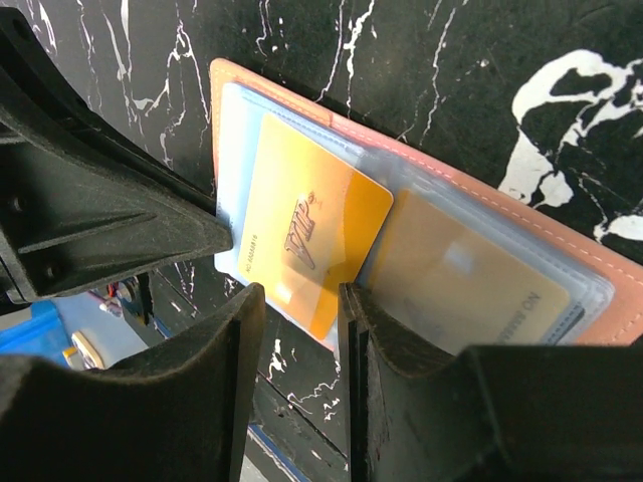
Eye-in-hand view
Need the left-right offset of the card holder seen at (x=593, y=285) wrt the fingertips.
2.9 in to the right
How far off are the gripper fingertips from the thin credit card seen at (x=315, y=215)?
1.1 in
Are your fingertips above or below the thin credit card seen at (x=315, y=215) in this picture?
below
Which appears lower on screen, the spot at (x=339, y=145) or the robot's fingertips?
the robot's fingertips
